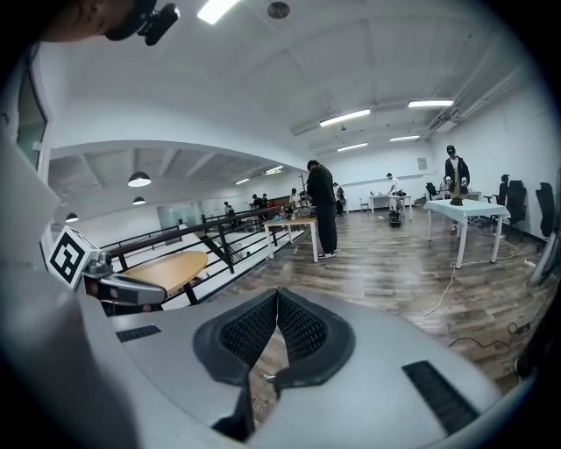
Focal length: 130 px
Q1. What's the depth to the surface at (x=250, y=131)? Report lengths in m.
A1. 2.54 m.

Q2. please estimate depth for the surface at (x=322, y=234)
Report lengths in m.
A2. 2.19 m.

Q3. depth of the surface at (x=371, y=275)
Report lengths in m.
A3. 1.45 m.

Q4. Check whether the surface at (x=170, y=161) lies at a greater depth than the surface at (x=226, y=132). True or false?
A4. True.

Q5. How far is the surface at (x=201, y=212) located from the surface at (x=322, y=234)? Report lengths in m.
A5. 6.24 m.

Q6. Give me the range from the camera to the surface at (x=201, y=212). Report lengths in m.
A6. 6.22 m.

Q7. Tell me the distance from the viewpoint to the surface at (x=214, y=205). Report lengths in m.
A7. 6.47 m.

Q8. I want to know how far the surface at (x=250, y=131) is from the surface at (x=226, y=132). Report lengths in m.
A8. 0.69 m.

